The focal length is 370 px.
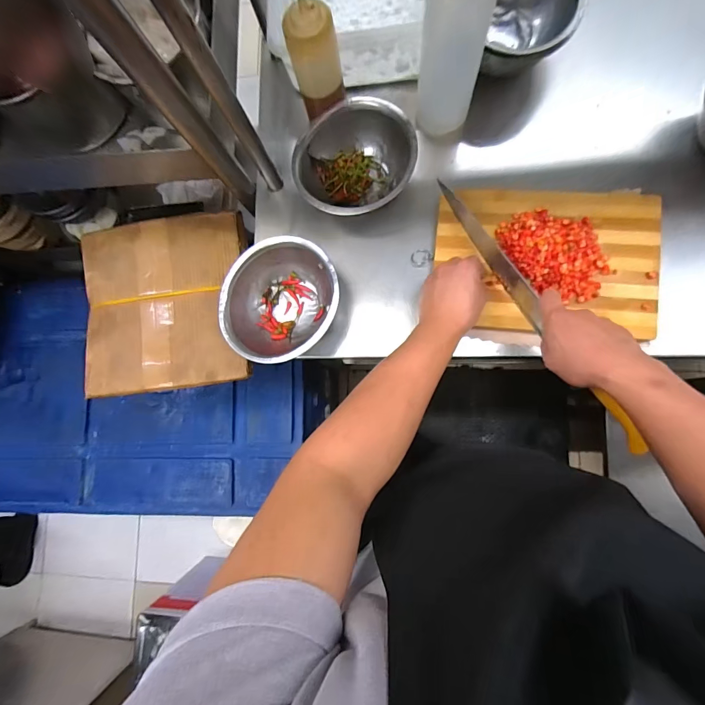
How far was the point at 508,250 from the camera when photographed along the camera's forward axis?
51.2cm

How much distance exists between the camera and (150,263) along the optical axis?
0.65 m

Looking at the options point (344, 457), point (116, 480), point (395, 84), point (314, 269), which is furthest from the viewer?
point (116, 480)

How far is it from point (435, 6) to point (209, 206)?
57.5 centimetres

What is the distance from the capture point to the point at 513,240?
20.15 inches

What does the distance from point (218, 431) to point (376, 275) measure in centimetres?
56.0

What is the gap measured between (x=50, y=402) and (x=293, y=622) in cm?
102.5

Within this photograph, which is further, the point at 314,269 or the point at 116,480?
the point at 116,480

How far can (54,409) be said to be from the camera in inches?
36.42

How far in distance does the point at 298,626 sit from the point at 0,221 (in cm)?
108.3

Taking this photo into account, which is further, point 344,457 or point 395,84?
point 395,84

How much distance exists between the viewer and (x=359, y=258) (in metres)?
0.59

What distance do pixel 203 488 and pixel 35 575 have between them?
1228mm

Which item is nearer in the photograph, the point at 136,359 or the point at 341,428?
the point at 341,428

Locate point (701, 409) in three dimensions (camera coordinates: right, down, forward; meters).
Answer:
(0.280, 0.046, 0.295)

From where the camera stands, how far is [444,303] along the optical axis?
441 mm

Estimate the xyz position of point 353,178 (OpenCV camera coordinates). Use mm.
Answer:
(2, -272, 577)

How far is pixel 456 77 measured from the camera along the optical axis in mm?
489

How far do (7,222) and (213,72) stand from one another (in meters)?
0.78

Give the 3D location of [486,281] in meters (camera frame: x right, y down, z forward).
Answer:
(0.193, -0.102, 0.530)

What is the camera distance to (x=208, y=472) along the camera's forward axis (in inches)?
34.26

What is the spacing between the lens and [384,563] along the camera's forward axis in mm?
270

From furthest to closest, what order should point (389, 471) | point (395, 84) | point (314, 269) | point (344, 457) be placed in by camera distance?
point (395, 84) → point (314, 269) → point (389, 471) → point (344, 457)
